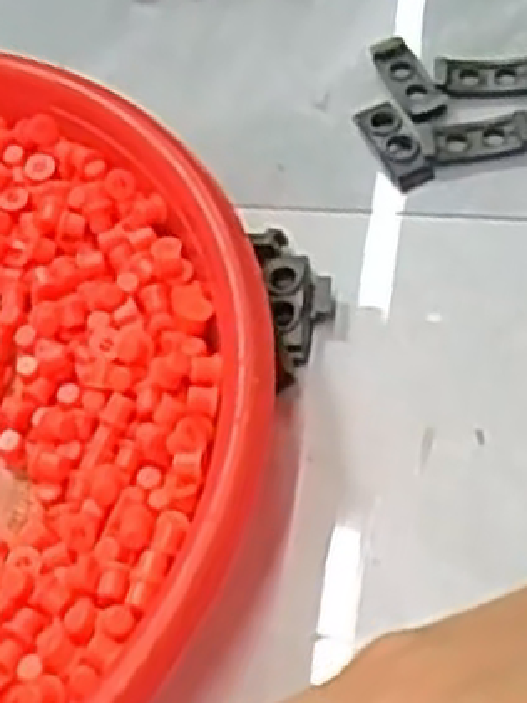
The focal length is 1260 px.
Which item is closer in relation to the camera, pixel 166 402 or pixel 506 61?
pixel 166 402

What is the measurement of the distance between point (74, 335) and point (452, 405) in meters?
0.106

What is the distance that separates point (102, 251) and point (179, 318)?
0.123 ft

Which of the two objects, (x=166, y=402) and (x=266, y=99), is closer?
(x=166, y=402)

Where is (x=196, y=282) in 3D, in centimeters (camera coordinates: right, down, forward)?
(-1.8, -1.9, 35.2)

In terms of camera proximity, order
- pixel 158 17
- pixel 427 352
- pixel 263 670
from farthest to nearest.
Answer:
pixel 158 17
pixel 427 352
pixel 263 670

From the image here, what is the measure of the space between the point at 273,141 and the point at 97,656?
174mm

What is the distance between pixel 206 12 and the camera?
1.450 feet

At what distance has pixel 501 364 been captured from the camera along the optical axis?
1.151 ft

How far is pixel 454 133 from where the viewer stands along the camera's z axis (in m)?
0.390

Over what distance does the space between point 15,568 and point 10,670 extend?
26 mm

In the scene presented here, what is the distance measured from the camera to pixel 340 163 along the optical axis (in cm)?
39.3

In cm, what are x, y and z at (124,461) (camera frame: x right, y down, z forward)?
(-3.6, 2.8, 33.6)

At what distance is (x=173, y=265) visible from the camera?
356 millimetres

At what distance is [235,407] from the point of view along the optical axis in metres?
0.324

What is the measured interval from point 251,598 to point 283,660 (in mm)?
17

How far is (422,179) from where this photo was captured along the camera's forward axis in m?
0.384

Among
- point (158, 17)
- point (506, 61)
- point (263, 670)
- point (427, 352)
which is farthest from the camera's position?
point (158, 17)

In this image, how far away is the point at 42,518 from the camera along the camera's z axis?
33.1 centimetres

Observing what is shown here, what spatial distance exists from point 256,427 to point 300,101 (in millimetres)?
142

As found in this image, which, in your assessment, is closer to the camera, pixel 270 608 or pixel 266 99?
pixel 270 608

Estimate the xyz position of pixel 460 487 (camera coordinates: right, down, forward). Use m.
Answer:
(0.051, 0.035, 0.334)

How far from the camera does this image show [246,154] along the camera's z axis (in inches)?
15.78
